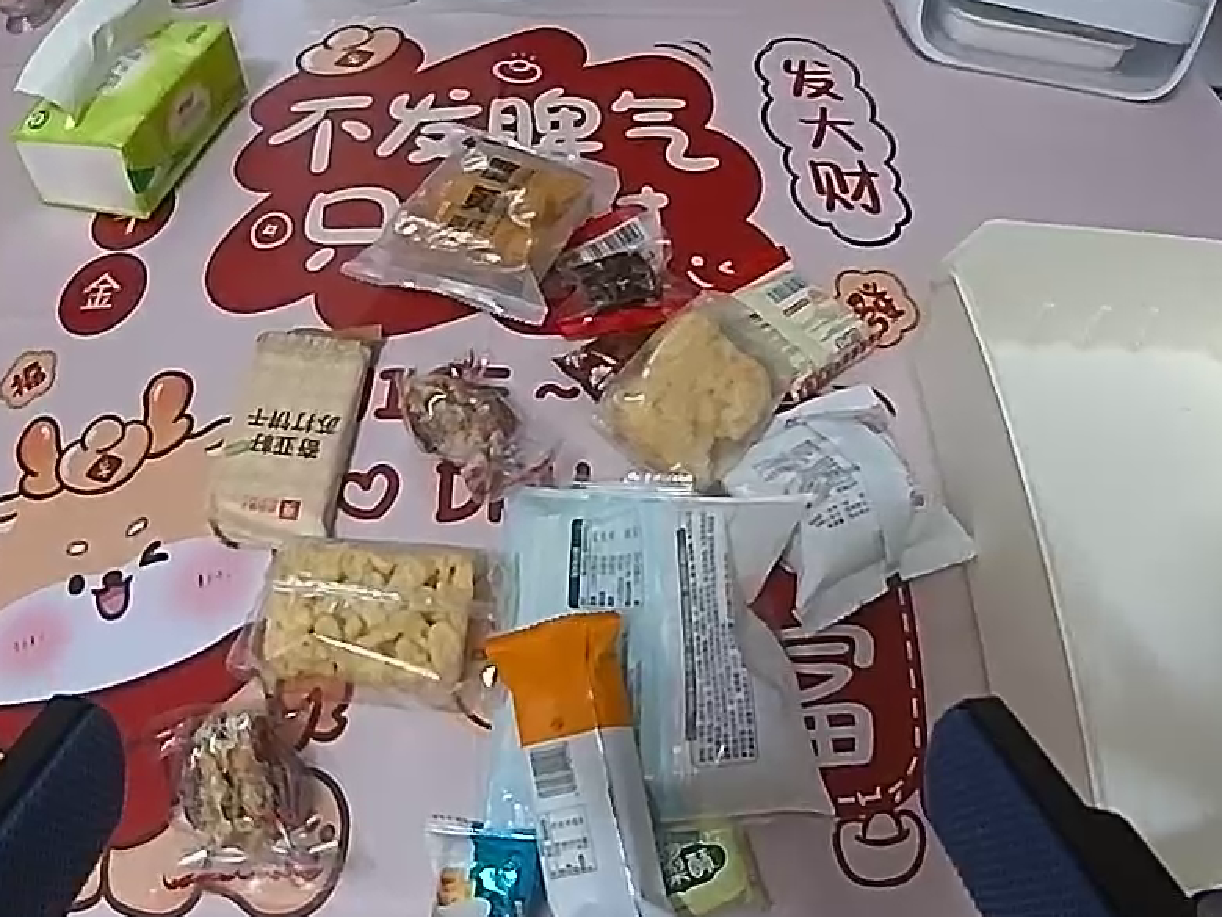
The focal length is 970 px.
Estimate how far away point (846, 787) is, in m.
0.353
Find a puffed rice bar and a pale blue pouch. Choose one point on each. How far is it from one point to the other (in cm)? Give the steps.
Puffed rice bar: at (372, 619), depth ≈ 37.4 cm
Pale blue pouch: at (690, 627), depth ≈ 35.8 cm
Difference in the image plane ≈ 12.3 cm
Depth difference = 37.4 - 35.8 = 1.6 cm
Distance = sqrt(difference in the image plane^2 + depth difference^2) = sqrt(12.3^2 + 1.6^2) = 12.4 cm
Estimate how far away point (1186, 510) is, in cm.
41.3
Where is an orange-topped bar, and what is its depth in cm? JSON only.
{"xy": [567, 784], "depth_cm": 32.5}
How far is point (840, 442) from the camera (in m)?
0.399
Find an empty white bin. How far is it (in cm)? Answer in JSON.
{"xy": [1175, 565], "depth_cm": 39.7}
